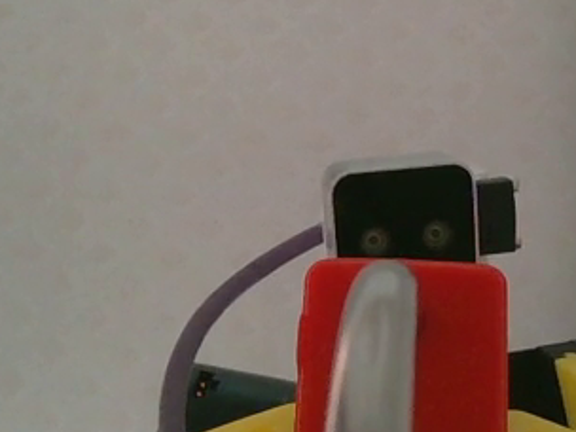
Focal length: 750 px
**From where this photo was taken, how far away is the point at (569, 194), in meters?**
Roughly 0.774 m from the viewpoint.

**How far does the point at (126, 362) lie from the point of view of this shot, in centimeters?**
The depth is 80.7 cm.

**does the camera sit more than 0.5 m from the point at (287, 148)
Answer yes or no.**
yes

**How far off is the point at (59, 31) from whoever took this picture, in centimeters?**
Estimated at 86.4 cm.

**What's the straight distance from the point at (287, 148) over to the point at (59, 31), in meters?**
Estimated: 0.291 m.

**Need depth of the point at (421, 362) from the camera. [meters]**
0.071 m, roughly.

